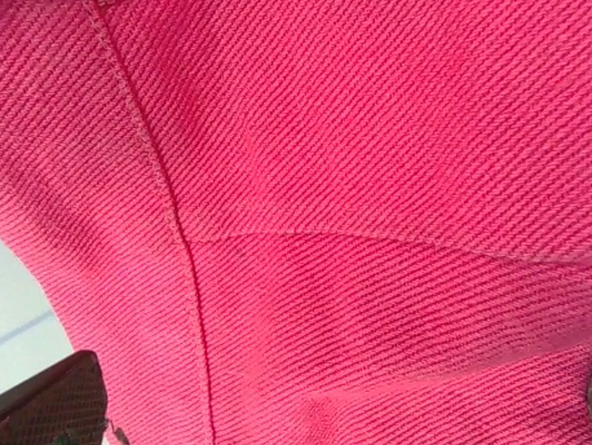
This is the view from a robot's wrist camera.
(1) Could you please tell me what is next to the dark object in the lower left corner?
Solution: Pink ribbed fabric
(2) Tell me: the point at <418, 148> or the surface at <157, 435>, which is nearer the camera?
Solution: the point at <418, 148>
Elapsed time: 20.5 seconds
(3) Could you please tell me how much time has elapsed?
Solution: The elapsed time is 20.5 seconds.
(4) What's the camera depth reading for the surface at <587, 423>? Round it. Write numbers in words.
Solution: nine centimetres
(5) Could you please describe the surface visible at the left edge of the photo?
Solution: It is a pale, smooth surface with a faint darker line across it.
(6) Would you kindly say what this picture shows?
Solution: The picture shows a close-up of bright pink, diagonally ribbed fabric with seams, with a dark object at the lower left and a pale surface at the left edge.
